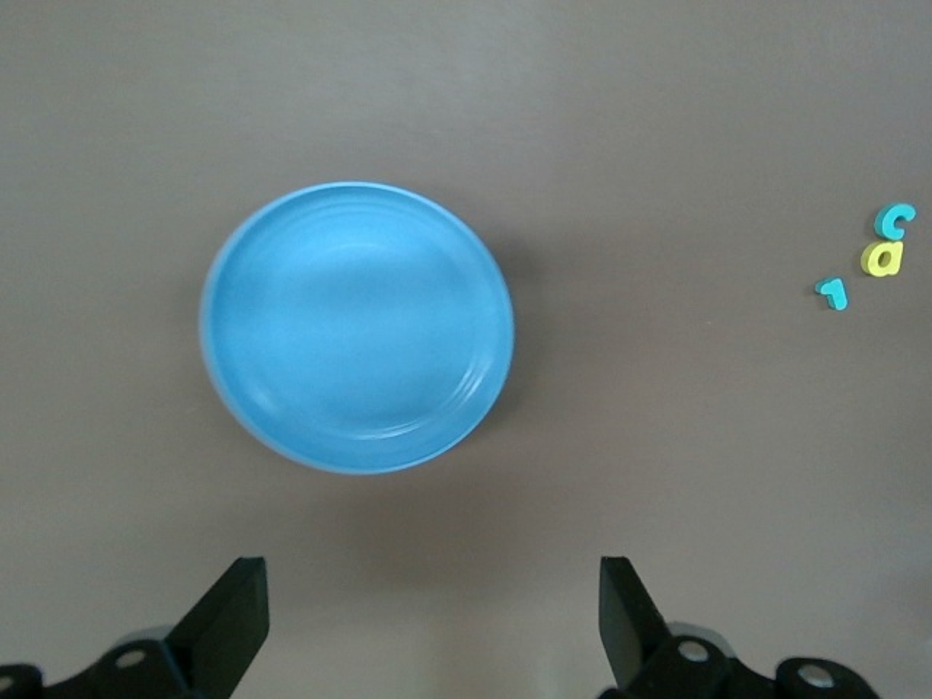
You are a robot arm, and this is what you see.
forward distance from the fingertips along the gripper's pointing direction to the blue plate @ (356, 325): 22.1 centimeters
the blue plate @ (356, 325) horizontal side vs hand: left
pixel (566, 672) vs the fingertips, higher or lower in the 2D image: lower
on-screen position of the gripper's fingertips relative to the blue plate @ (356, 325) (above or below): below
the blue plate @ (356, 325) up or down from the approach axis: up
